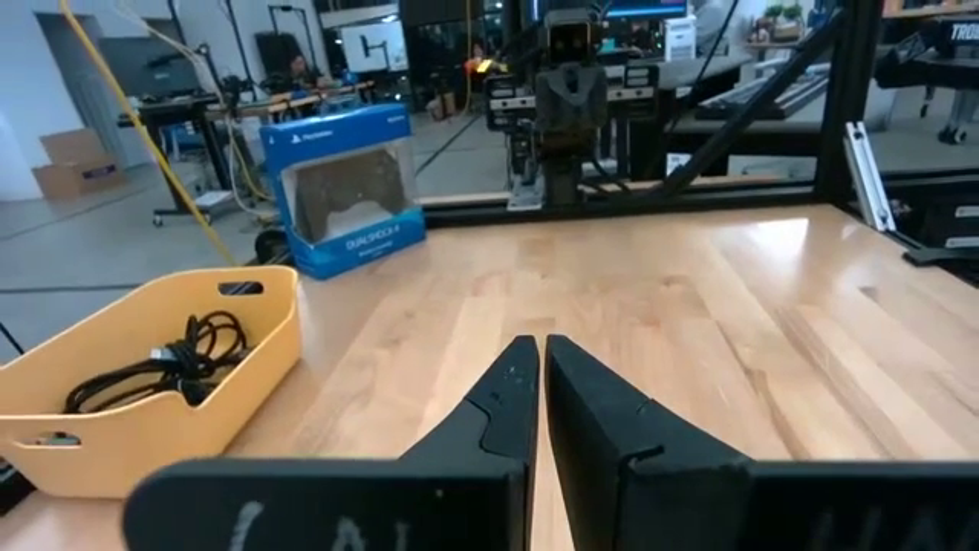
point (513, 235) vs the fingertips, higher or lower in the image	higher
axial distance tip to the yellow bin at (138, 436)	13.5 centimeters
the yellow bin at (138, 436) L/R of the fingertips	left
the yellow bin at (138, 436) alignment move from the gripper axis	left: 21.4 centimeters; down: 12.5 centimeters
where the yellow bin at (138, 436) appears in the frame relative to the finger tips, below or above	below
